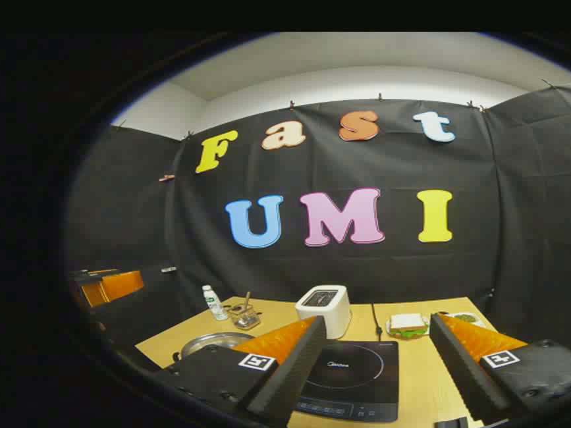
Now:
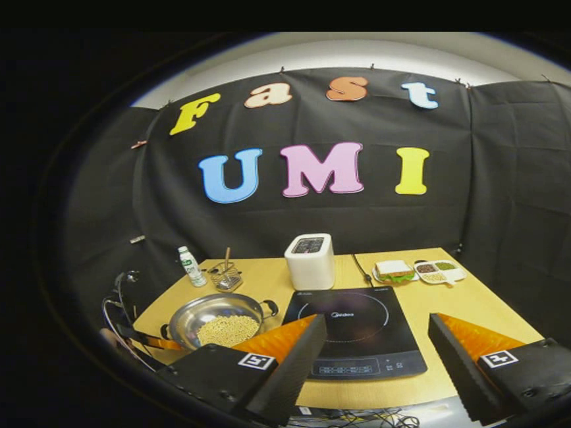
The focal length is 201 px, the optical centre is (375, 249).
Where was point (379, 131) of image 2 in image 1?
[397, 173]
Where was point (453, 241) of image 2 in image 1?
[485, 287]
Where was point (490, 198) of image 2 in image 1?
[519, 237]
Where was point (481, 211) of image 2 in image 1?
[511, 252]
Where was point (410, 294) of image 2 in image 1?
[417, 349]
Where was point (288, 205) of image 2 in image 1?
[310, 253]
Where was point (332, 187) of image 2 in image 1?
[353, 237]
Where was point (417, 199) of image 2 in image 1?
[442, 246]
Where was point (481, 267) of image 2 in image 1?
[511, 313]
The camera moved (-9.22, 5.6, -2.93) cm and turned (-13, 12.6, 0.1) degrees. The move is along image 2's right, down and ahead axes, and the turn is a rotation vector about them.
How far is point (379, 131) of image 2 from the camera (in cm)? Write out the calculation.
Match in image 1: (397, 173)
Lens distortion: too large to triangulate
Depth ≈ 73.7 cm
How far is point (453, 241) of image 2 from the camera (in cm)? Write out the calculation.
Match in image 1: (485, 287)
Lens distortion: too large to triangulate
Depth ≈ 109.4 cm
